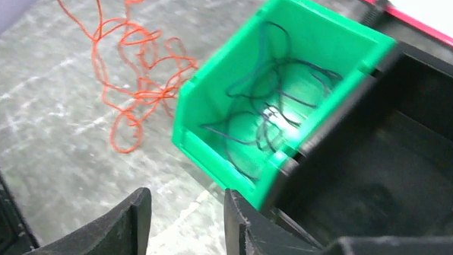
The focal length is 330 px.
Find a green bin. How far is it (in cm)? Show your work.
Location: (308, 35)
Opposite edges: (202, 169), (333, 11)
Size in pixels = sqrt((333 - 202)^2 + (169 - 11)^2) = 205 px
Actual size: about 18.2 cm
Depth = focal length * actual size / size in pixels = 330 * 18.2 / 205 = 29.3 cm
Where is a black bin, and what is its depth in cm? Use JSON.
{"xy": [400, 172], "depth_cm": 29.3}
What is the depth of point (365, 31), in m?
0.269
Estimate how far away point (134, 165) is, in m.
0.392
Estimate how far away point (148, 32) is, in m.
0.467
